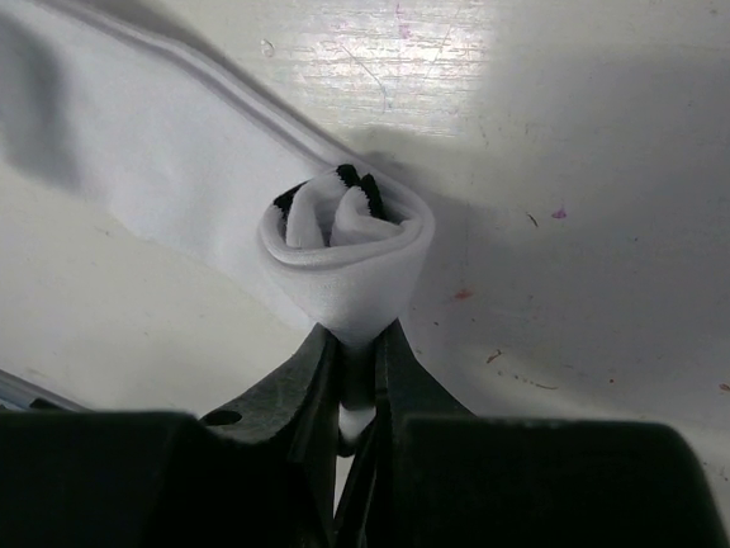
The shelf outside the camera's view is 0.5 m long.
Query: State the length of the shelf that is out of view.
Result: 0.5 m
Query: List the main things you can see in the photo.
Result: White fabric, black gripper jaws, pale tabletop
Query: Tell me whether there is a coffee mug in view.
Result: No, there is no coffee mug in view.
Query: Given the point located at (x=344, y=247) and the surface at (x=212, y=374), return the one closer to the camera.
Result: the point located at (x=344, y=247)
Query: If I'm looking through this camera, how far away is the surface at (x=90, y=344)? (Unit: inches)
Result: 13.1 in
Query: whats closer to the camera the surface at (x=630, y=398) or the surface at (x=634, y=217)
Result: the surface at (x=634, y=217)
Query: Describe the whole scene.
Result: A black gripper is pinching a piece of white fabric that has some black trim or stripes. The rest of the fabric stretches toward the upper left over a pale, scuffed surface. Small specks and coloured marks are scattered across the surface.
